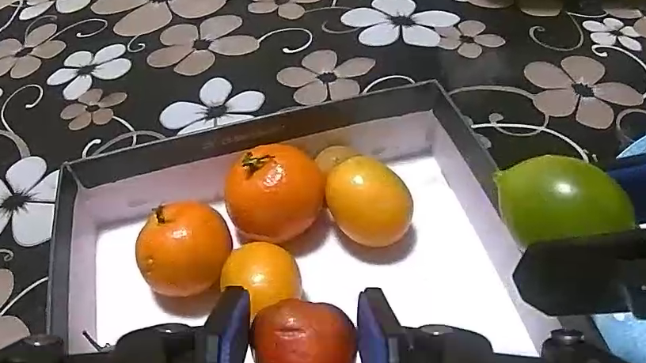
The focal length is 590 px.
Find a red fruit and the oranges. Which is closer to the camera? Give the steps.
Red fruit: at (303, 349), depth ≈ 14.2 cm
Oranges: at (274, 192), depth ≈ 23.5 cm
Comparison: 14.2 < 23.5
Closer: red fruit
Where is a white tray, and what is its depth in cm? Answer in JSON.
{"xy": [451, 161], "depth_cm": 26.4}
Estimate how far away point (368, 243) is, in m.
0.24
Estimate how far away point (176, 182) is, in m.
0.26
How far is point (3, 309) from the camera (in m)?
0.24
